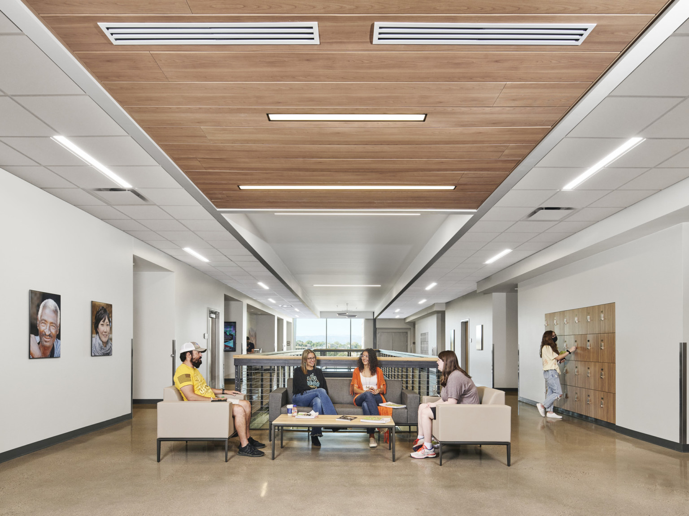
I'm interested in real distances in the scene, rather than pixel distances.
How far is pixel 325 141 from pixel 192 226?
12.3 feet

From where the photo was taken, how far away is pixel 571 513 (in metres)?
4.06

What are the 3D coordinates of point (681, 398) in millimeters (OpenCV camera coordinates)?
(3940, 1646, 6414)

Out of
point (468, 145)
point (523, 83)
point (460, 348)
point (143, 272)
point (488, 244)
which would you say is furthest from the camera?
point (460, 348)

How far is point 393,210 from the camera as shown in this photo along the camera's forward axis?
24.3 ft

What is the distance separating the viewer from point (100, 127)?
175 inches

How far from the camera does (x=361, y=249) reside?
12.2 meters

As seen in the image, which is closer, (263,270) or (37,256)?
(37,256)

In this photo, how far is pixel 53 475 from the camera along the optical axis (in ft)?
16.6

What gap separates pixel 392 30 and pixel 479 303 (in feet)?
45.9

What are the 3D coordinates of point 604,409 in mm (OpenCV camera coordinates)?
(3957, 2301, 8328)

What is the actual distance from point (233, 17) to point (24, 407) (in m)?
4.97

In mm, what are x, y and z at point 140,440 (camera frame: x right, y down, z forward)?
(-2563, 2288, 6875)

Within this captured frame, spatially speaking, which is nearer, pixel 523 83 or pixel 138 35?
pixel 138 35

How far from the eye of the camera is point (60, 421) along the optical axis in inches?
259

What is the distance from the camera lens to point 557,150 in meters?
4.80

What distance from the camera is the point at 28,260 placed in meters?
6.03

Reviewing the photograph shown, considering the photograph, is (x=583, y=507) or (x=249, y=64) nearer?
(x=249, y=64)

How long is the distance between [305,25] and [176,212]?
461cm

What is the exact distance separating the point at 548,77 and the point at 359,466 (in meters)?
3.91

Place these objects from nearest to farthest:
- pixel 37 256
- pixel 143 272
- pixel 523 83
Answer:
pixel 523 83
pixel 37 256
pixel 143 272

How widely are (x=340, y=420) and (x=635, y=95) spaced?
13.4 feet

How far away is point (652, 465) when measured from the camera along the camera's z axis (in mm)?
5703
